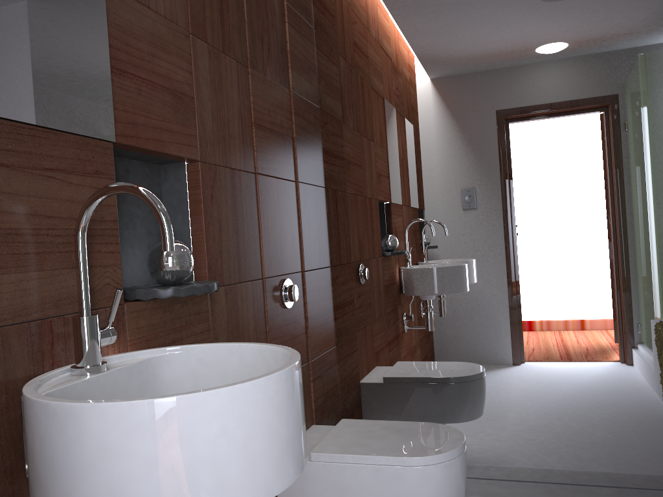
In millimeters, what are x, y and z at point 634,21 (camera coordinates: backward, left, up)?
(-1938, -1022, 768)

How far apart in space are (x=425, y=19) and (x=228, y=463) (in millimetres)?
1884

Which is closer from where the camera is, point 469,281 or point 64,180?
point 64,180

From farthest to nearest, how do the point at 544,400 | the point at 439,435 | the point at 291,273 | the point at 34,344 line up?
the point at 544,400 > the point at 291,273 > the point at 439,435 > the point at 34,344

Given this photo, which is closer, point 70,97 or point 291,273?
point 70,97

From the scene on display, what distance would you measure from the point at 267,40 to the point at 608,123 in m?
1.19

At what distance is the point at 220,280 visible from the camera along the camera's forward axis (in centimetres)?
149

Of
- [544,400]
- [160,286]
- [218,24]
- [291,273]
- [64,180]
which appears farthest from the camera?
[544,400]

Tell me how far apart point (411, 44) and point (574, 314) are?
3.81ft

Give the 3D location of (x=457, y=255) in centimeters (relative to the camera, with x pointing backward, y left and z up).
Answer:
(-215, -47, -3)

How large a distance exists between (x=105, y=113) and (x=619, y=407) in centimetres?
187

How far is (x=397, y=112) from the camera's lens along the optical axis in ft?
7.22

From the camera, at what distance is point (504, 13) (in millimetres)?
2068

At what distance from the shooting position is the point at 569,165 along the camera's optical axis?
2.01 meters

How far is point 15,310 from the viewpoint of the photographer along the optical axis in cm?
89

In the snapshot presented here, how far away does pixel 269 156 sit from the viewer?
1.82m

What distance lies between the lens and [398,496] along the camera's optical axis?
1603mm

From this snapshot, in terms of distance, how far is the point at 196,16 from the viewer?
1.46 m

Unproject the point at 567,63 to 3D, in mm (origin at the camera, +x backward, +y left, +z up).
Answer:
(-2008, -825, 649)

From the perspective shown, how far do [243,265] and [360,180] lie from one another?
0.80 meters

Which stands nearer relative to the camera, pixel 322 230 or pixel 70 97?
pixel 70 97

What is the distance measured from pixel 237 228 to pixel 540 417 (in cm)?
130

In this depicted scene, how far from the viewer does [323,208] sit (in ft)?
7.41
